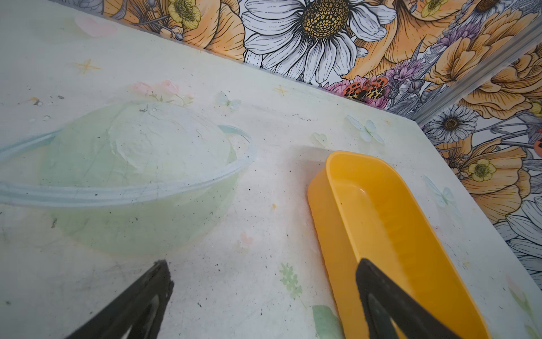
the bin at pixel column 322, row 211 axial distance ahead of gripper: 130mm.
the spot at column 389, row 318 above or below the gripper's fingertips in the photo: Below.
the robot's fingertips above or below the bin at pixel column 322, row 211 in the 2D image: Below.
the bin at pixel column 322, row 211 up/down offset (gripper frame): Down: 72mm.
